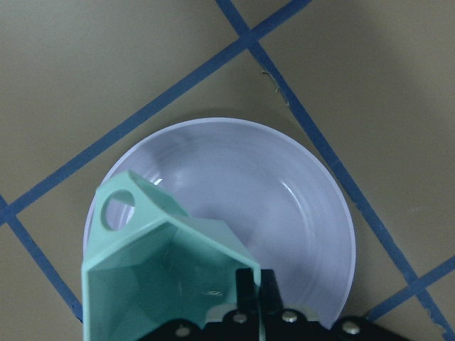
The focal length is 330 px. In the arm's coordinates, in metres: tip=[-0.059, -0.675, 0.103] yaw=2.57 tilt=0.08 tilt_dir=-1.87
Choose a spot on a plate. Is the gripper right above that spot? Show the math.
Plate: pixel (236, 172)
Going straight down, the gripper lands at: (249, 239)
Gap right in the picture ≈ -0.009 m
Gap up in the picture ≈ 0.054 m
Picture right, in the arm's axes = (cos(yaw), sin(yaw)) = (cos(2.57), sin(2.57)) = (-0.841, 0.541)
Picture up, in the arm's axes = (-sin(yaw), cos(yaw)) = (-0.541, -0.841)
Move = gap right × picture right + gap up × picture up = -0.009 × (-0.841, 0.541) + 0.054 × (-0.541, -0.841) = (-0.022, -0.050) m
Target = tip + move = (-0.059, -0.675) + (-0.022, -0.050) = (-0.081, -0.725) m
Length of the move = √((-0.022)² + (-0.050)²) = 0.055 m
Lined up (within 0.02 m)? 0.055 ≥ 0.02, so no
